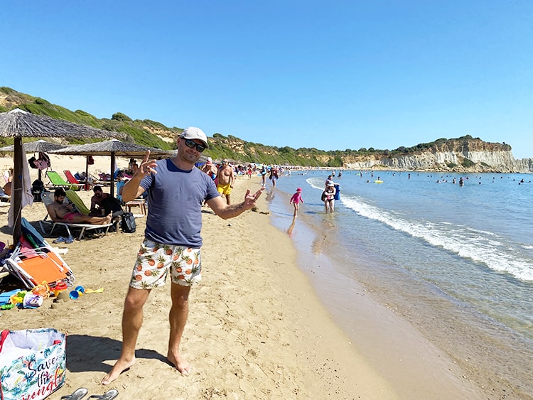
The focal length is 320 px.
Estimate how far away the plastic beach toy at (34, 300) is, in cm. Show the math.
Opposite edges: (23, 300), (43, 300)
Physical span ≈ 23.2 cm
Apparent span = 43 − 23 = 20 px
Depth = focal length × physical span ÷ apparent span = 320 × 23.2 ÷ 20 = 371.2 cm
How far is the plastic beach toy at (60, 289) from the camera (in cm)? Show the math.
Opposite edges: (53, 292), (66, 283)
Physical span ≈ 20.0 cm
Apparent span = √((66 − 53)² + (292 − 283)²) = 16 px
Depth = focal length × physical span ÷ apparent span = 320 × 20.0 ÷ 16 = 400.0 cm
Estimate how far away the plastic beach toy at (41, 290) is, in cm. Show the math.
Opposite edges: (33, 293), (48, 283)
Physical span ≈ 22.3 cm
Apparent span = √((48 − 33)² + (293 − 283)²) = 18 px
Depth = focal length × physical span ÷ apparent span = 320 × 22.3 ÷ 18 = 396.4 cm
